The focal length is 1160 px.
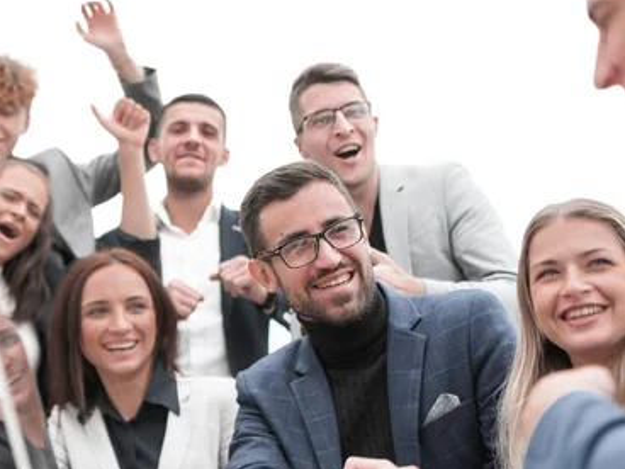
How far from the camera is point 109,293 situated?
2.70 m

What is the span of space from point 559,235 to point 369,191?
88 cm

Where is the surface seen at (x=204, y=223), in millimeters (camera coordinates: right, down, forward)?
(-293, -30, 3148)

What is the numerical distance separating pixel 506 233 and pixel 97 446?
113 cm

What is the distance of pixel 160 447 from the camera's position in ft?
8.56

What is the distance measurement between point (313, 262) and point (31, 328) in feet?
3.20

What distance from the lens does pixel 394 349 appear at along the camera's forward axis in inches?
79.0

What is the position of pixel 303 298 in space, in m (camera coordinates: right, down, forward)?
(-0.02, 0.11, 2.09)

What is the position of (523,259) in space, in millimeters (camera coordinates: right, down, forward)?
(384, 45, 2115)

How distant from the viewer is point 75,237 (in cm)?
313

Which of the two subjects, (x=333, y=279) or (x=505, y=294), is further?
(x=505, y=294)

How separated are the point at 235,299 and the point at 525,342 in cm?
108

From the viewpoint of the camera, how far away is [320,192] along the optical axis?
2126mm

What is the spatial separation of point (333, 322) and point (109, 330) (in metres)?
0.82

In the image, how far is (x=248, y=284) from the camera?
9.34ft

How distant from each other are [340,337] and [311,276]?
13cm

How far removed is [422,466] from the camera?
6.41ft

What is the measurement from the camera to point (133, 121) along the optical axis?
3158 mm

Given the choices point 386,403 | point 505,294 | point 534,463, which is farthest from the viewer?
point 505,294

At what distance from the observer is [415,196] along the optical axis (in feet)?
9.50

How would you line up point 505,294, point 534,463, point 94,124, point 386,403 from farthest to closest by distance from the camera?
point 94,124, point 505,294, point 386,403, point 534,463

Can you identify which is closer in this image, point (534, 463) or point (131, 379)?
point (534, 463)

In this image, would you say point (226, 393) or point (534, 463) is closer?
point (534, 463)
